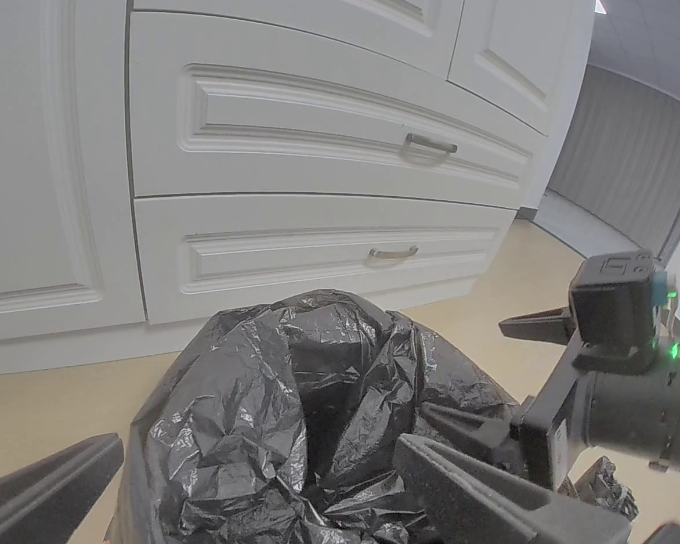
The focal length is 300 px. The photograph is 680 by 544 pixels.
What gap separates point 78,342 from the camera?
0.304 metres

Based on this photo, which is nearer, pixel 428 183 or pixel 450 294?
pixel 428 183

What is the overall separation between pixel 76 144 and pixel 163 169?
0.294 ft

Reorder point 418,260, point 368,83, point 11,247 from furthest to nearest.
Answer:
point 418,260 > point 368,83 > point 11,247

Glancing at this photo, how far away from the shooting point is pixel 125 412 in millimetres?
303

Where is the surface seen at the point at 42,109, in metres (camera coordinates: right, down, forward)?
(-0.248, -0.155, 0.162)

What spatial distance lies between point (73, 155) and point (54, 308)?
0.194 meters

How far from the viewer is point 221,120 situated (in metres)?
0.268

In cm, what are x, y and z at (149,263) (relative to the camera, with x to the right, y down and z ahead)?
(-21.9, -1.3, 30.3)

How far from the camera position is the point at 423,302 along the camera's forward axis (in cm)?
72.1

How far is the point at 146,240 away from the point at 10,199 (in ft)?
0.506

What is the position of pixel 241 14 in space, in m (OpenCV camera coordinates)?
(-0.076, -0.245, 0.224)

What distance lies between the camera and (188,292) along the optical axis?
35.5 cm

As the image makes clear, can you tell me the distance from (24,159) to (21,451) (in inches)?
13.84

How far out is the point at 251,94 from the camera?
0.272 meters

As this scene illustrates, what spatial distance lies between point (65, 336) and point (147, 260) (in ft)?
0.574

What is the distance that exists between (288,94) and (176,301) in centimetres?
28.5

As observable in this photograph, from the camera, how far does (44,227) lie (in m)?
0.210

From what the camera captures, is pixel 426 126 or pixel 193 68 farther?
pixel 426 126

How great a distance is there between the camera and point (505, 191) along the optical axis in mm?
633

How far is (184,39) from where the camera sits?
20.8cm

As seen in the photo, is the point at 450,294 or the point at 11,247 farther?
the point at 450,294

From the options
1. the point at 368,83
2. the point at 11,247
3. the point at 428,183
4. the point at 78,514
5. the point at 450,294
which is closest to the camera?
the point at 78,514
